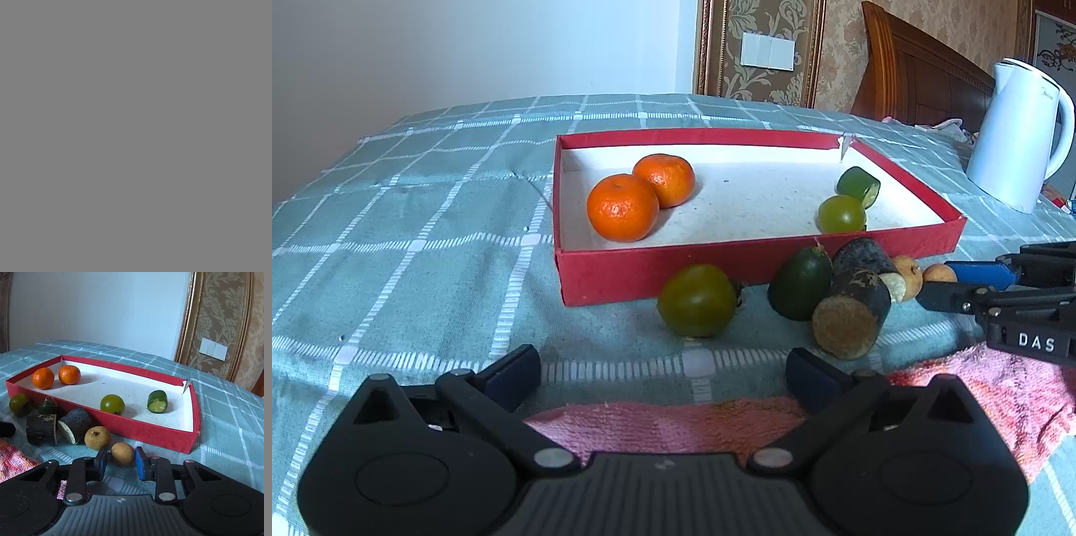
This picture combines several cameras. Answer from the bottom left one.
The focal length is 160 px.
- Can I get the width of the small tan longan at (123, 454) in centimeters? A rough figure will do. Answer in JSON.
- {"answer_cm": 2}
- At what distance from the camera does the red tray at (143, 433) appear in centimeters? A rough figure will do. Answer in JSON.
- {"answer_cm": 19}
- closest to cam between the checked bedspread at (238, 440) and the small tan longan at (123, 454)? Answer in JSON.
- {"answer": "small tan longan"}
